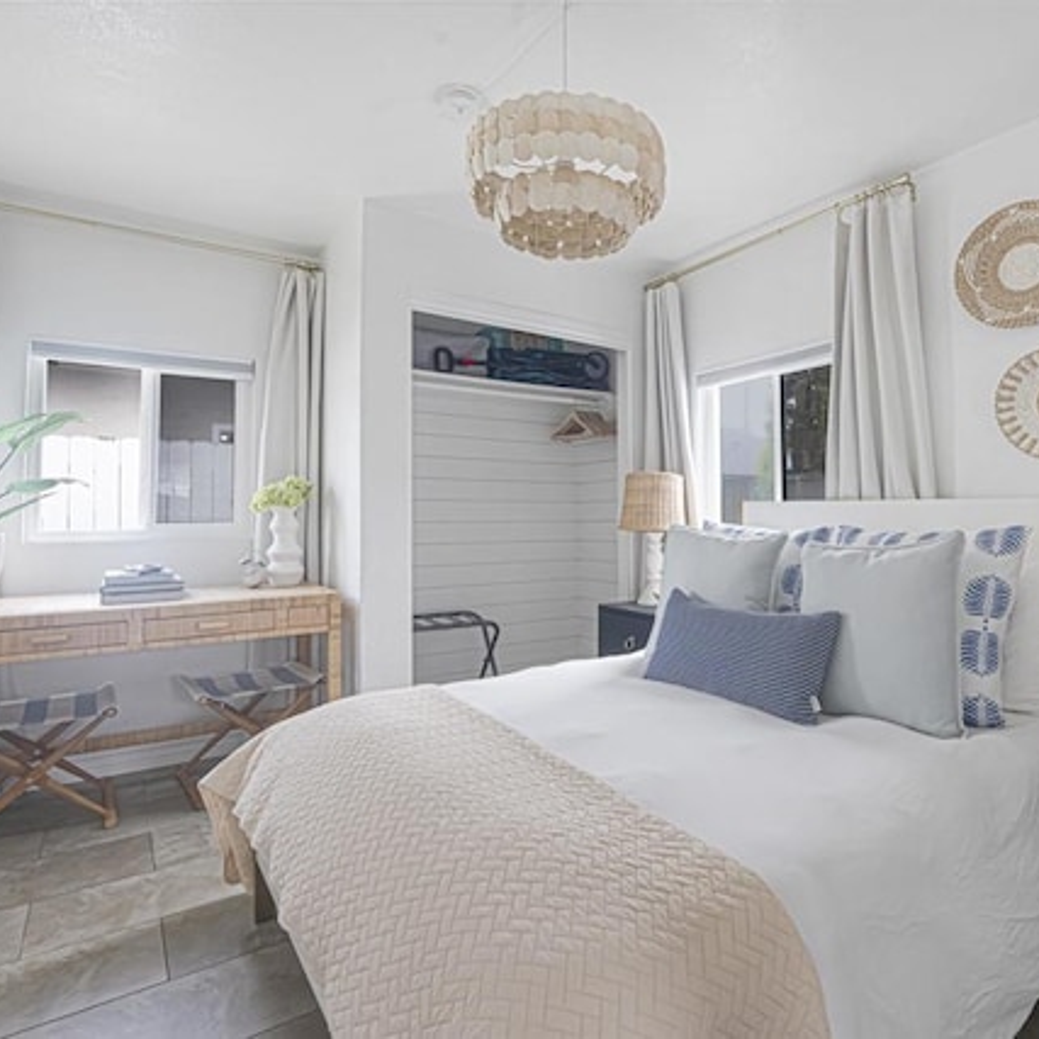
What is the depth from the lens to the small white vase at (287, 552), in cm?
338.7
